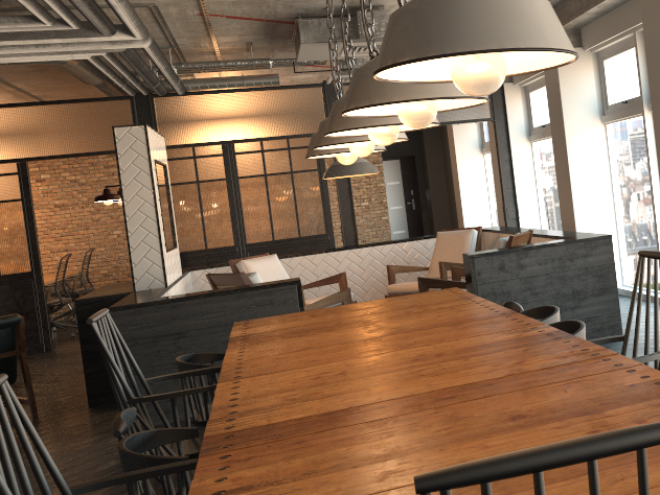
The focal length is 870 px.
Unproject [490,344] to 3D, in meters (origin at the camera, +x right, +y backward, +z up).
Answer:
(0.54, -3.06, -0.34)

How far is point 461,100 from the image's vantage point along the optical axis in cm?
230

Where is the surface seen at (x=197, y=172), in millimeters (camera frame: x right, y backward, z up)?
(-1516, -11639, 923)

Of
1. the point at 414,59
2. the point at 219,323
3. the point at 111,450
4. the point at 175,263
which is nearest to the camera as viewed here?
the point at 414,59

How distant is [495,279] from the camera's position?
21.7ft

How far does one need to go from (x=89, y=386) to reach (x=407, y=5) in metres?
6.61

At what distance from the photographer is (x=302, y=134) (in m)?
10.6

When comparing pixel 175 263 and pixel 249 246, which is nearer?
pixel 175 263

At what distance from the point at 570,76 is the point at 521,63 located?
298 inches

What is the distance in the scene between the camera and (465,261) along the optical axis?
6721mm

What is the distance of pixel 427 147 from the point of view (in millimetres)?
17157

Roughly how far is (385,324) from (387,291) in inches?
202

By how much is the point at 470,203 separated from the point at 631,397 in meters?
12.5

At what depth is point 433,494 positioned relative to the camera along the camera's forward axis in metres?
1.66

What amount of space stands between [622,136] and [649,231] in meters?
1.06

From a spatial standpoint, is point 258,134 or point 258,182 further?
point 258,182

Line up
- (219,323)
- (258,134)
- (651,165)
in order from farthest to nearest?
(258,134)
(651,165)
(219,323)

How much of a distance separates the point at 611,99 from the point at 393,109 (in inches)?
275

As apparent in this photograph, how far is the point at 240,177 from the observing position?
11671mm

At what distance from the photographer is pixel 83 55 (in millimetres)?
7832

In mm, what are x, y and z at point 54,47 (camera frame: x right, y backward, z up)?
(-1943, -7415, 1507)

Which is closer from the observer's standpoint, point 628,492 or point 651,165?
point 628,492

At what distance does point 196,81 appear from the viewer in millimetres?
11247
